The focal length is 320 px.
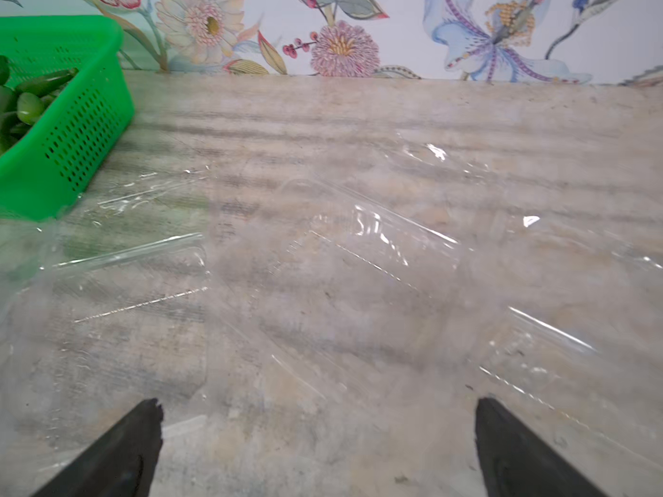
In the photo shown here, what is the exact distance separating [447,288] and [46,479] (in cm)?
33.4

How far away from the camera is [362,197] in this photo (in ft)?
1.119

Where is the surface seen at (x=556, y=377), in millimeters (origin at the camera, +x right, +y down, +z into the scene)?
(164, 88, 246)

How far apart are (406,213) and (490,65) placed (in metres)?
0.231

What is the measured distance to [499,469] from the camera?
0.290ft

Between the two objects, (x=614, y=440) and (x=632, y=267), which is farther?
(x=632, y=267)

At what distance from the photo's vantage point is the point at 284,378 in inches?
9.96

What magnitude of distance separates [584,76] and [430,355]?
386mm

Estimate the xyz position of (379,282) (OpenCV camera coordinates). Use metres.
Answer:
(0.042, 0.028, 0.291)

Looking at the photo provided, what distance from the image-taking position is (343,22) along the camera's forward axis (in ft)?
1.271

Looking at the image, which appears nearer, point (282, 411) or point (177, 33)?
point (282, 411)

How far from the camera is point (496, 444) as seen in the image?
0.089 meters

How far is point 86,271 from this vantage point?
1.021 feet

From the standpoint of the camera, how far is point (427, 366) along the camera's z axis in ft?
0.830

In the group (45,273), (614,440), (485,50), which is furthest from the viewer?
(485,50)

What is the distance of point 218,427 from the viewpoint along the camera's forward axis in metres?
0.237

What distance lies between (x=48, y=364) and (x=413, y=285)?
12.65 inches

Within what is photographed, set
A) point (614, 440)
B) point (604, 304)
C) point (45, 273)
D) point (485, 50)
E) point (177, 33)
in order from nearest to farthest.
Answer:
point (614, 440), point (604, 304), point (45, 273), point (485, 50), point (177, 33)

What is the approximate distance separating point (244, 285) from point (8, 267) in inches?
10.08

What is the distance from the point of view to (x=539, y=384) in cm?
24.3

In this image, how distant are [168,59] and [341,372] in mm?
481

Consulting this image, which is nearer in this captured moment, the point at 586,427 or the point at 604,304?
the point at 586,427

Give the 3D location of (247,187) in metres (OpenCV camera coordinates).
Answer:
(-0.096, -0.064, 0.356)
